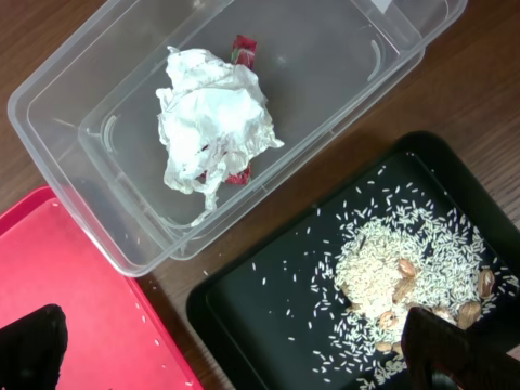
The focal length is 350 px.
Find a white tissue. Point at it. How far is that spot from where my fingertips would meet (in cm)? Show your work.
Where the fingertips would meet: pixel (233, 322), depth ≈ 9.5 cm
White tissue: pixel (213, 117), depth ≈ 31.3 cm
Forward = object depth - fingertip depth = 31.3 - 9.5 = 21.8 cm
Right of the fingertips ≈ -1.8 cm
Down from the fingertips ≈ -10.3 cm
Distance = sqrt(forward^2 + right^2 + down^2) = sqrt(21.8^2 + (-1.8)^2 + (-10.3)^2) = 24.2 cm
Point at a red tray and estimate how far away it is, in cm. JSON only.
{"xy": [31, 264], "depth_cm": 38.7}
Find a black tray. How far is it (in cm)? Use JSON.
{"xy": [243, 325], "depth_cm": 35.0}
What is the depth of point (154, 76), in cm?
37.0
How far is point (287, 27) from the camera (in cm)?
35.3
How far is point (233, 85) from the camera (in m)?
0.307
